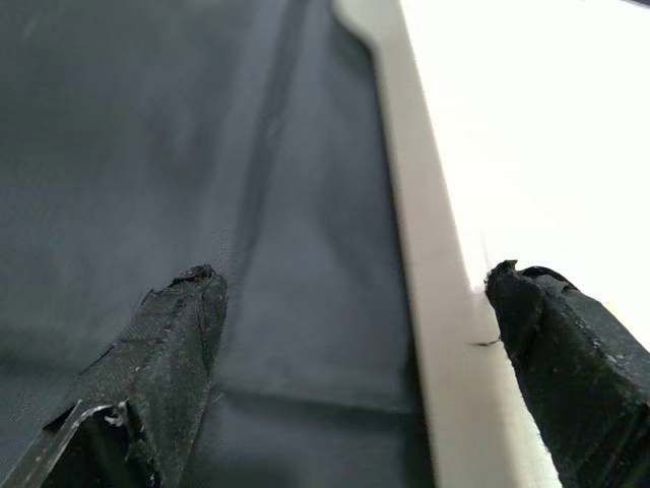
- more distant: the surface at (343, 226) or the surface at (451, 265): The surface at (343, 226).
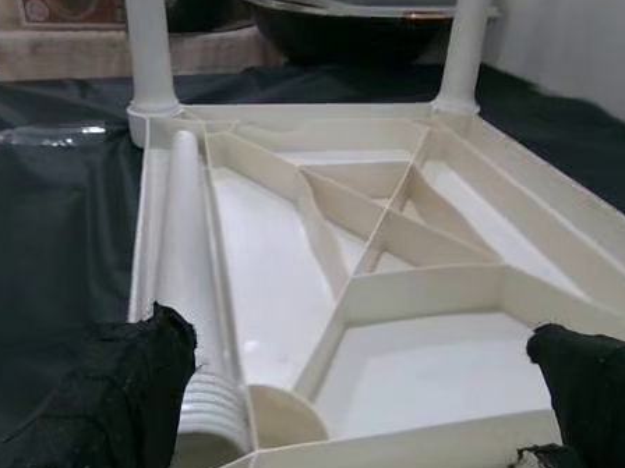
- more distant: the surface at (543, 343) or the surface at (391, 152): The surface at (391, 152).
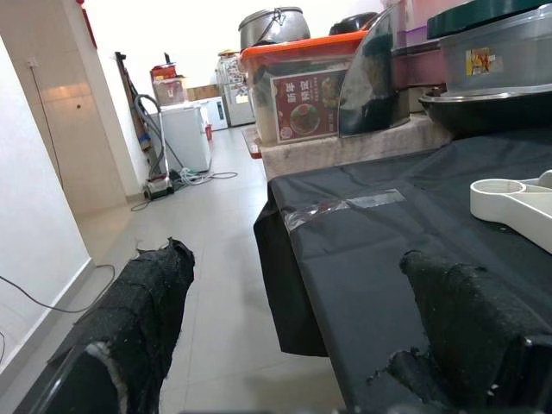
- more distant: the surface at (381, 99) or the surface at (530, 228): The surface at (381, 99).
